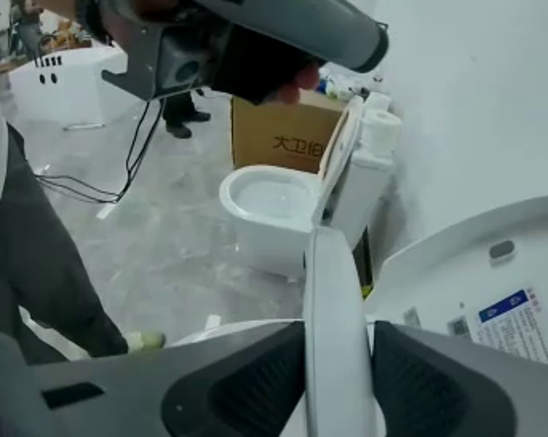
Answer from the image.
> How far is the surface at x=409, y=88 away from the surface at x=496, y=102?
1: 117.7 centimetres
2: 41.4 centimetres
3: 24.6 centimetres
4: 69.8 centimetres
4
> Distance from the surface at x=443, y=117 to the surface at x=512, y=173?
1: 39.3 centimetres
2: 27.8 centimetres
1
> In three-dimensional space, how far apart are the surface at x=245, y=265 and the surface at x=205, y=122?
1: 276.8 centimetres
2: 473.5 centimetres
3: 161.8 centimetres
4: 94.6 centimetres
3
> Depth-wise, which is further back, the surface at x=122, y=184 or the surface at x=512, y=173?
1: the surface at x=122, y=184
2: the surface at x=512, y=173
1
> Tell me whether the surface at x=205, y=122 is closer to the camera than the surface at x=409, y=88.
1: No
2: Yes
1
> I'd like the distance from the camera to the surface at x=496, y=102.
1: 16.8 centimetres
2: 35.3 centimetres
2
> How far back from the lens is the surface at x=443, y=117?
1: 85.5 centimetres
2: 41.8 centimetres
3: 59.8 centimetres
3
